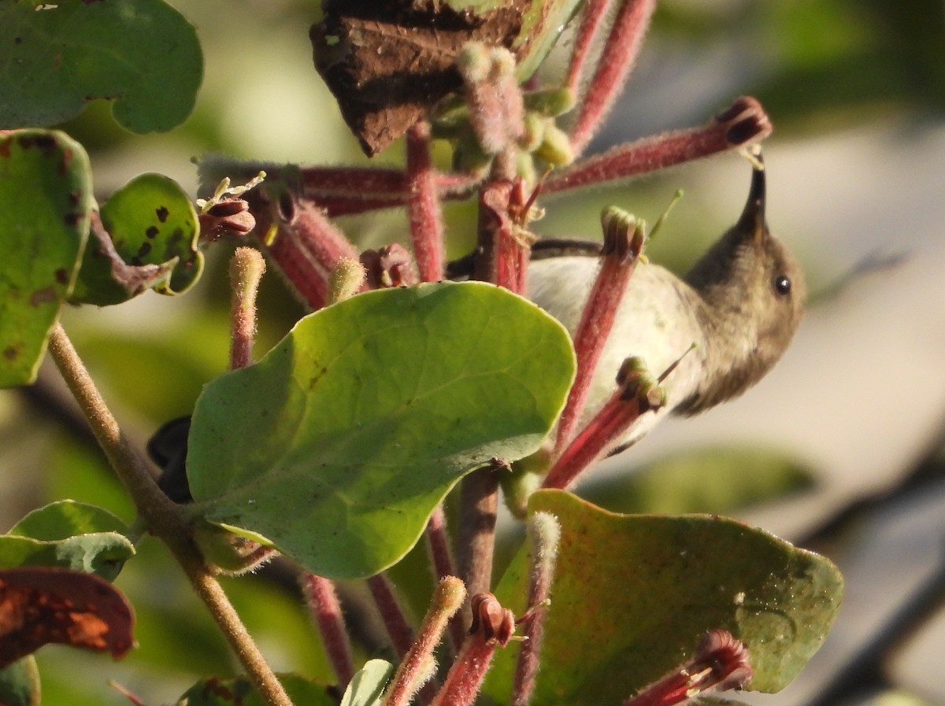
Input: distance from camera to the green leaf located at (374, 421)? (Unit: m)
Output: Approx. 0.333 m
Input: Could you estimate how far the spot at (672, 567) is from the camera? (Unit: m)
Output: Approx. 0.378 m
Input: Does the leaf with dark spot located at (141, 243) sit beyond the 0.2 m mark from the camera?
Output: Yes
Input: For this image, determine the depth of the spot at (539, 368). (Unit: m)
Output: Approx. 0.334 m
